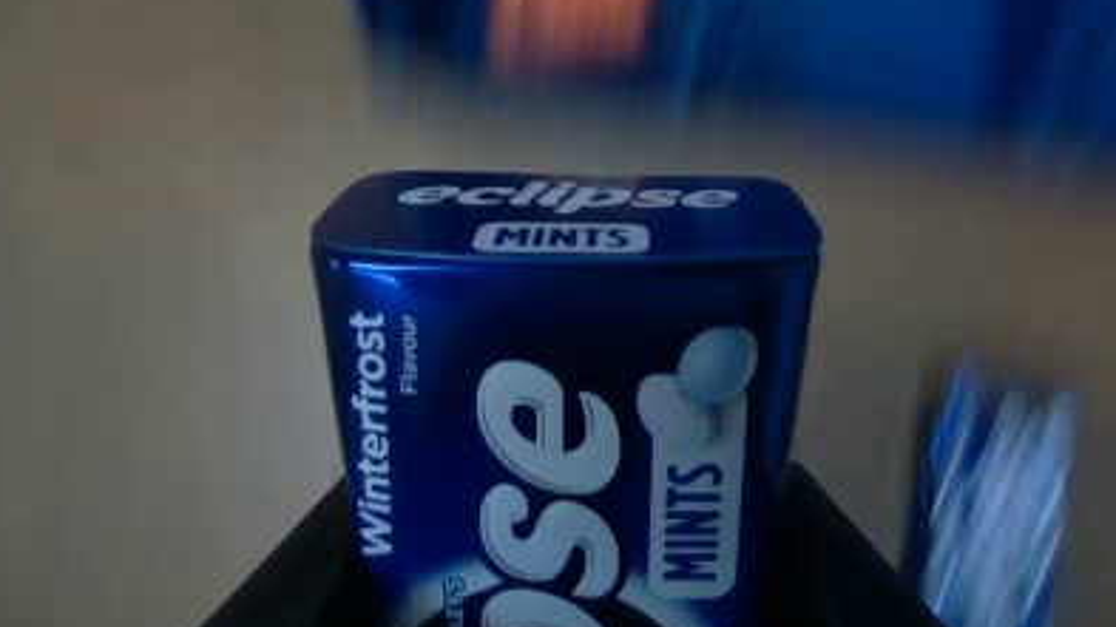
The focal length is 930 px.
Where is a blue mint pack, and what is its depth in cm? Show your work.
Position in the image: (563, 316)
Edges: (342, 429), (790, 429)
Apparent size = 790 - 342 = 448 px
Physical size ≈ 3.3 cm
Distance = focal length * physical size / apparent size = 930 * 3.3 / 448 = 6.9 cm
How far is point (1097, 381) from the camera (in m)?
0.293
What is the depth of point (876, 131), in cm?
31.2
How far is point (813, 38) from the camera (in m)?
0.310
